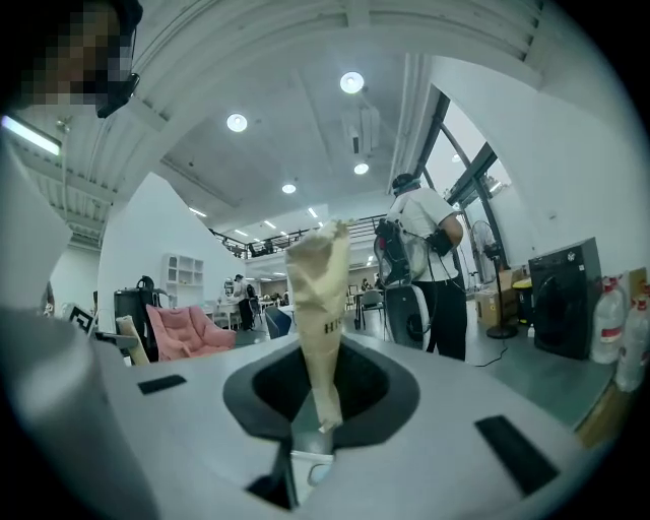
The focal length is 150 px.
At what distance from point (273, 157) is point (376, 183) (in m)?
4.408

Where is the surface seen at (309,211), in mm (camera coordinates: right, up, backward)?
(-807, 2410, -7735)

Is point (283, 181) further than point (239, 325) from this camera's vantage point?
Yes

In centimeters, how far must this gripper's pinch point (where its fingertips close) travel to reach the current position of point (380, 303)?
318.4

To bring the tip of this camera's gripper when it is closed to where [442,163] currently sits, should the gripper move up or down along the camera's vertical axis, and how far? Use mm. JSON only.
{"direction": "up", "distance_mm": 2519}

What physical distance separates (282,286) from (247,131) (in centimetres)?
669.9

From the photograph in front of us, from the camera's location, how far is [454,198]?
9.424 ft

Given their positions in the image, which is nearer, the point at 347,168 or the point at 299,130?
the point at 299,130

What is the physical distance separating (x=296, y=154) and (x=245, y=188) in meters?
2.832

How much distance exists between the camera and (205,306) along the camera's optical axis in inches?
118.93

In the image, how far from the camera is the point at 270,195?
6.747 meters

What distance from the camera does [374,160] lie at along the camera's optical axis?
16.907 ft

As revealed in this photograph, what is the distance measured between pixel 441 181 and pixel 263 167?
19.699ft

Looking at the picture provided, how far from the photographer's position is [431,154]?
3.363 m

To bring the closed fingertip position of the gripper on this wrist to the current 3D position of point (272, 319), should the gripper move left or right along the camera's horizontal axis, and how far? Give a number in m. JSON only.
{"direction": "left", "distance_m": 0.428}

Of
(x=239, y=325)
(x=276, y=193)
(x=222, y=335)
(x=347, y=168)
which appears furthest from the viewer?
(x=276, y=193)

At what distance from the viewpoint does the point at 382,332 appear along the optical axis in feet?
8.267

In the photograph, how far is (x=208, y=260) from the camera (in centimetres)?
346.7

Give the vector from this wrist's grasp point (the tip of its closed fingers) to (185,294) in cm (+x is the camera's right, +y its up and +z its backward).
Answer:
(-299.9, -72.2, -248.0)

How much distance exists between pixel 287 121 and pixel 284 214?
181.79 inches

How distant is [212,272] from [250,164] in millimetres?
4168

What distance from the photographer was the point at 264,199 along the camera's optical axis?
696.0 cm

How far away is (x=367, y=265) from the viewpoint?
22.639ft

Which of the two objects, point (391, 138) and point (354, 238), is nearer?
point (391, 138)

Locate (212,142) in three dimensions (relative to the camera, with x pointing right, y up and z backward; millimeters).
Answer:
(-3659, 3777, -3621)

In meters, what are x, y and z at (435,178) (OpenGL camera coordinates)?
(3.189, 2.312, -3.571)

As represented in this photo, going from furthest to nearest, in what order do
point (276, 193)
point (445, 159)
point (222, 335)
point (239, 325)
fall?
point (276, 193) → point (239, 325) → point (445, 159) → point (222, 335)
